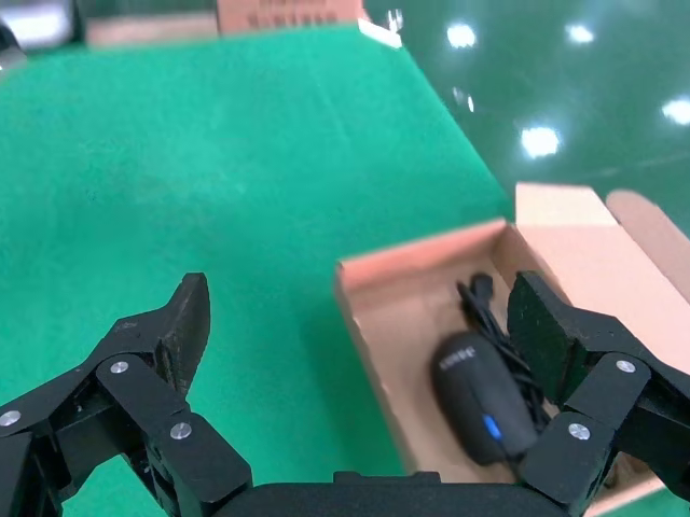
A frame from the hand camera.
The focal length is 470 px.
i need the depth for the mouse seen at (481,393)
35.9 cm
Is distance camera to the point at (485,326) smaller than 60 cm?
yep
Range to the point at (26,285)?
42.8 cm
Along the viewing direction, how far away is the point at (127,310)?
42.3 cm
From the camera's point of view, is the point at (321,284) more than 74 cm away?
nope
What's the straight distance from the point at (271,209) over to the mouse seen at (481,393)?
28.3 cm
